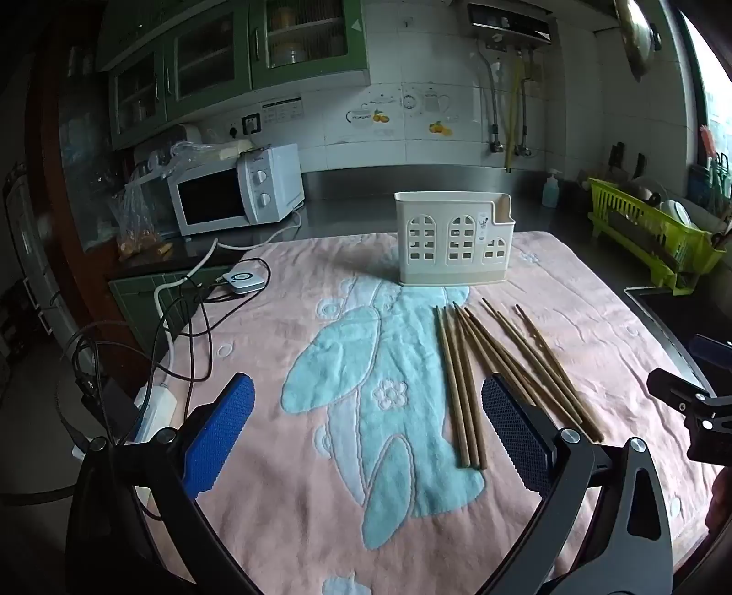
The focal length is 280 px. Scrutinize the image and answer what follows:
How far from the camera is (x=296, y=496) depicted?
7.54 inches

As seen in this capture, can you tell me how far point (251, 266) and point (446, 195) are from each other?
1.397 feet

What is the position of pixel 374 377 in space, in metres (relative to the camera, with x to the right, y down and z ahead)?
(0.007, 0.092, 0.308)

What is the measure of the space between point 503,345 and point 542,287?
18.3 centimetres

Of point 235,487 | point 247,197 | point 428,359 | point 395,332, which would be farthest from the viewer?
point 247,197

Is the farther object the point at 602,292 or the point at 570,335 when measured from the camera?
the point at 602,292

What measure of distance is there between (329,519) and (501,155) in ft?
4.305

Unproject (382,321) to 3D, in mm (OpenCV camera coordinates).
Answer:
(18, 36, 388)

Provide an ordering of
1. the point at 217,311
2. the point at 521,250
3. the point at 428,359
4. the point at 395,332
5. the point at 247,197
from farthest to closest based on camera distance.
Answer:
the point at 247,197
the point at 521,250
the point at 217,311
the point at 395,332
the point at 428,359

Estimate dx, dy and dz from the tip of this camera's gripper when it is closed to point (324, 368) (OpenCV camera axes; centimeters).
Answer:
(-5.2, 5.1, 19.1)

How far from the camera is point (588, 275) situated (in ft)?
1.486

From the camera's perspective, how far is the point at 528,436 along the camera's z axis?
0.067 m

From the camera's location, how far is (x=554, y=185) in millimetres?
893

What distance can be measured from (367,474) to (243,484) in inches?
4.54

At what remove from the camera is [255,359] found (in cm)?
33.8

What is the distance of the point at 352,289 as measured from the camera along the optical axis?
0.465 meters

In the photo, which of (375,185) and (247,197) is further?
(375,185)

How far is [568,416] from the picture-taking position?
0.721 feet

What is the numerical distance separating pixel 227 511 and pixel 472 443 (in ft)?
0.767

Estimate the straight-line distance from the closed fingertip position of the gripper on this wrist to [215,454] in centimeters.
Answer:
8.0

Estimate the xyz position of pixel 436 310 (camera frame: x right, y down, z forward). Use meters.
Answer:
(0.098, 0.021, 0.399)

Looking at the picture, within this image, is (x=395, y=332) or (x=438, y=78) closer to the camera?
(x=395, y=332)

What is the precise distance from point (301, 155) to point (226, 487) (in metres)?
1.176

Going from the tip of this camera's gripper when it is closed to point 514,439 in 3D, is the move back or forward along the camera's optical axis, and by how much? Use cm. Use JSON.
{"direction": "back", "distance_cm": 5.5}

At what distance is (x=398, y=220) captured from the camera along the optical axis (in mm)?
414

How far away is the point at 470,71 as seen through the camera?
2.723 ft

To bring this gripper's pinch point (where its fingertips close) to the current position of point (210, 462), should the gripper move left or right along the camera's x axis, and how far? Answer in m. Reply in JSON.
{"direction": "left", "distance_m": 0.049}
